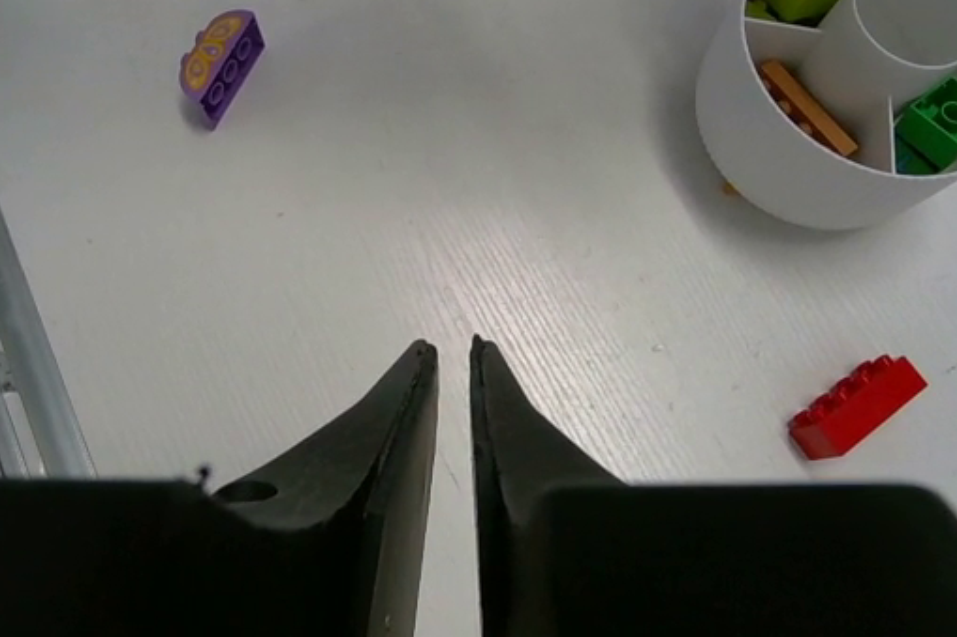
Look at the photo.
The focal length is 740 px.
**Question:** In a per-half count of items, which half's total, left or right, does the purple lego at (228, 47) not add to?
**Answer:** right

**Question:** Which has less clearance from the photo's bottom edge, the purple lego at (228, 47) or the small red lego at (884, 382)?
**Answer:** the small red lego

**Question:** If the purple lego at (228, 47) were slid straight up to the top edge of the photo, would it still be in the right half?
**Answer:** no

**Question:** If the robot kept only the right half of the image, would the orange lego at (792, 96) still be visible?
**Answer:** yes

